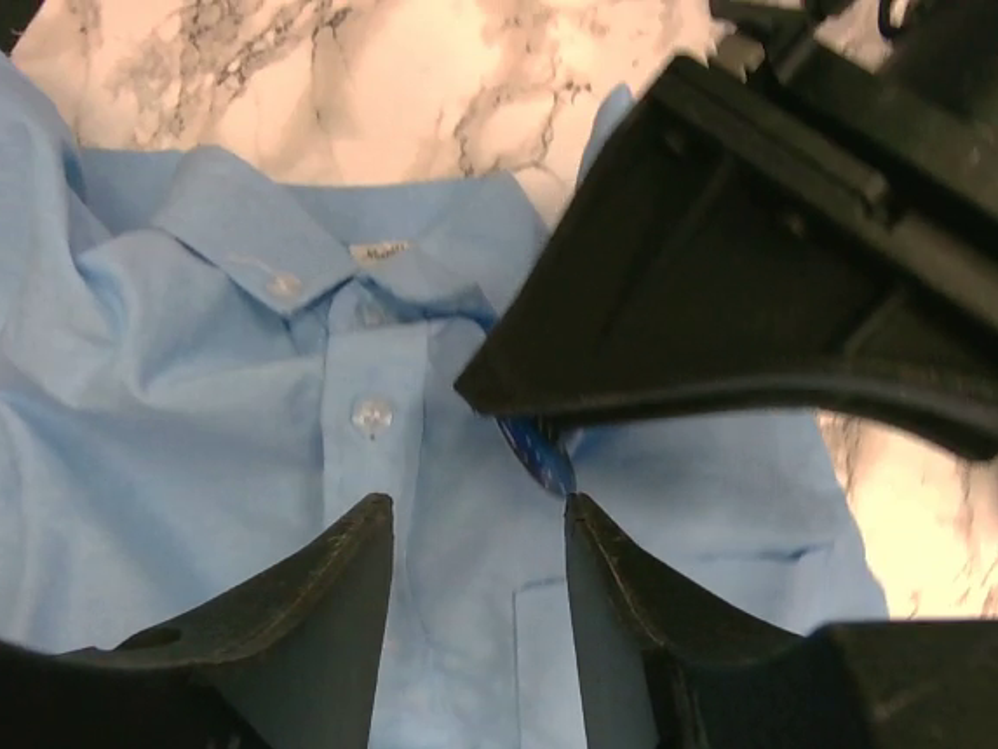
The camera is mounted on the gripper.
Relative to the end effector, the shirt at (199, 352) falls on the left.
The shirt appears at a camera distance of 211 mm.
